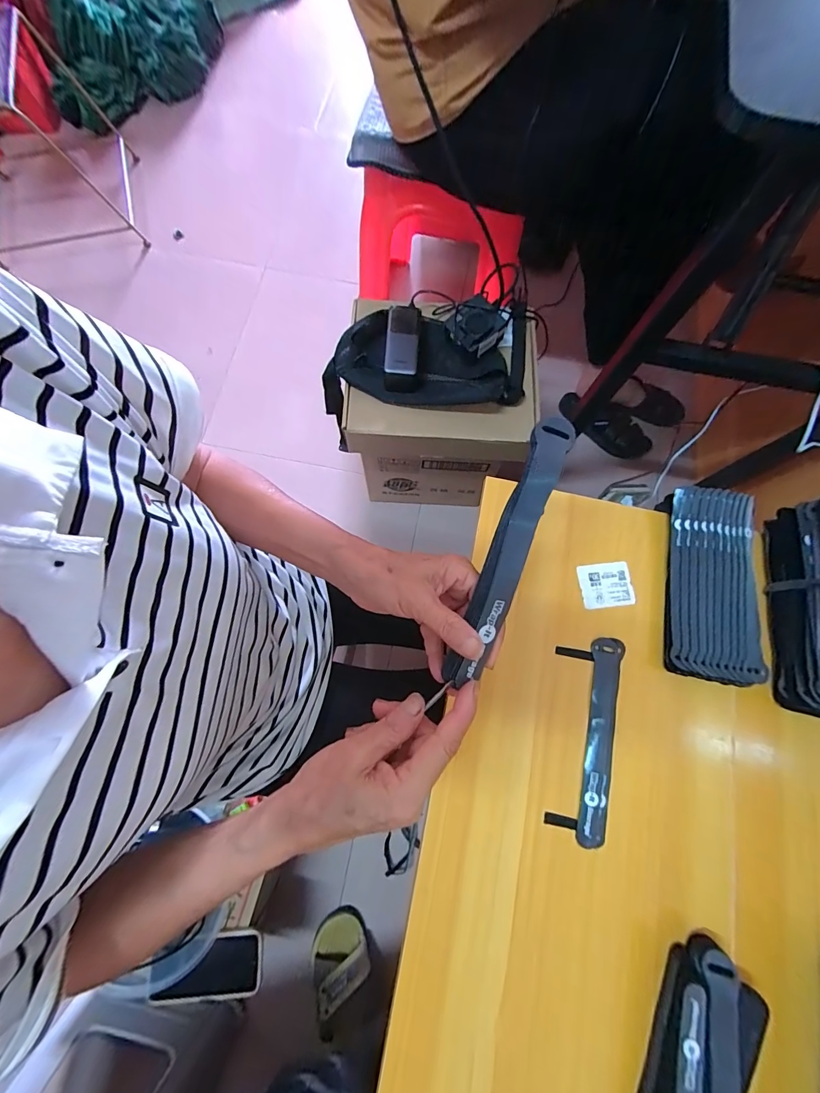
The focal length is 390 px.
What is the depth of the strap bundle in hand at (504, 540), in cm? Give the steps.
Endpoints: (561, 417), (456, 689)
True span ≈ 19.4 cm
Span in pixels = √((561 − 456)² + (689 − 417)²) = 292 px
Depth = focal length × true span ÷ span in pixels = 390 × 19.4 ÷ 292 = 25.9 cm
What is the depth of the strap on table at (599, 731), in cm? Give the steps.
Endpoints: (607, 638), (590, 849)
True span ≈ 21.7 cm
Span in pixels = √((607 − 590)² + (849 − 638)²) = 212 px
Depth = focal length × true span ÷ span in pixels = 390 × 21.7 ÷ 212 = 39.9 cm
